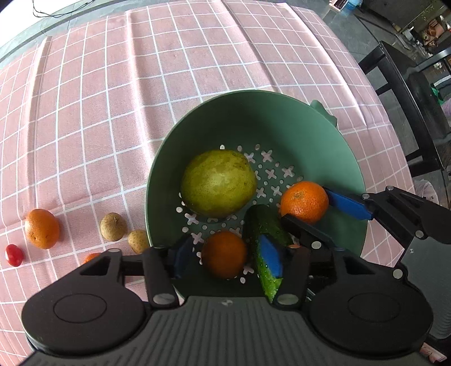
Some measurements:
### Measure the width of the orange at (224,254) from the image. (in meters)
I'd say 0.039 meters.

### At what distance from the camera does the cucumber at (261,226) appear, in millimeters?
Around 187 millimeters.

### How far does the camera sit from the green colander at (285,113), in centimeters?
Roughly 18.7 centimeters from the viewpoint.

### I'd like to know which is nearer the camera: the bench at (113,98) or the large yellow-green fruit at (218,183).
I'd say the large yellow-green fruit.

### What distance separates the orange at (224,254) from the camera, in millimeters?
I'd estimate 171 millimeters.

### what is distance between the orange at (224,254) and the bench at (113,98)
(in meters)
Around 0.223 meters.

